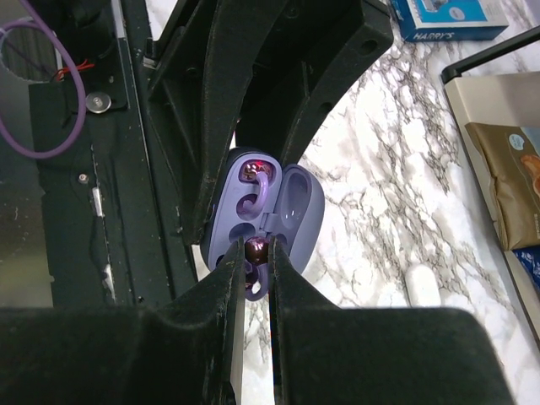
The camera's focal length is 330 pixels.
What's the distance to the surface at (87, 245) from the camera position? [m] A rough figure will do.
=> 0.38 m
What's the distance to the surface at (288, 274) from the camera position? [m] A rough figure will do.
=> 0.10 m
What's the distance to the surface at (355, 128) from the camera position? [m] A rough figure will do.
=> 0.49 m
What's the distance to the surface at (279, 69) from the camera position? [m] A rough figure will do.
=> 0.15 m
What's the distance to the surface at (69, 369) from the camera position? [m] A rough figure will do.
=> 0.03 m
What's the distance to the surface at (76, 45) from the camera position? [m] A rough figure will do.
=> 0.39 m
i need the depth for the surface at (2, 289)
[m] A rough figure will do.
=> 0.35 m
